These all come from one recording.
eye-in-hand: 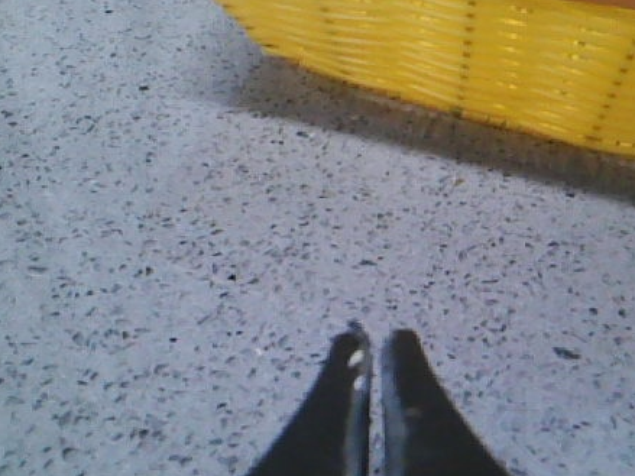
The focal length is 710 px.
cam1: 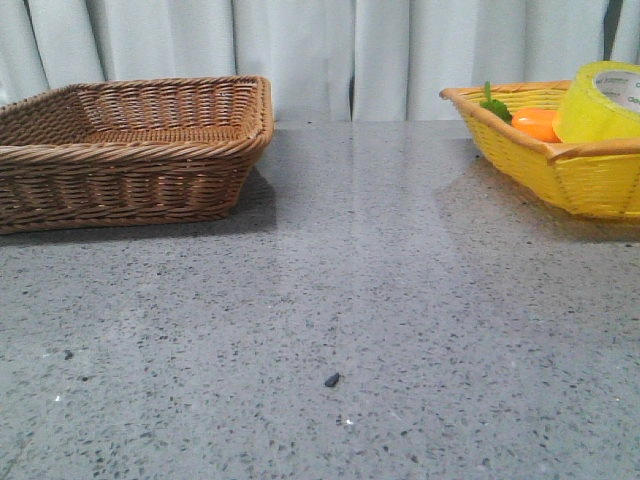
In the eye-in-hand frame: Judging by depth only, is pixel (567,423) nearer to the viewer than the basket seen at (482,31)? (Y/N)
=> Y.
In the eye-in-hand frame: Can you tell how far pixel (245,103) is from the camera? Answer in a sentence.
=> Pixel (245,103) has a depth from the camera of 0.247 meters.
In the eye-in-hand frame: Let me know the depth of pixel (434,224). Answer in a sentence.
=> From the lens, pixel (434,224) is about 0.203 meters away.
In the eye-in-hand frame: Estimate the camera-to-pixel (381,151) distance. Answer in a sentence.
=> Pixel (381,151) is at a depth of 0.229 meters.
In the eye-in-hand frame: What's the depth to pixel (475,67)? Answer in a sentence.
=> Relative to the camera, pixel (475,67) sits at a depth of 0.207 meters.
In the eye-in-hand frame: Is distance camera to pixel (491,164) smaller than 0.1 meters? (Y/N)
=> N.
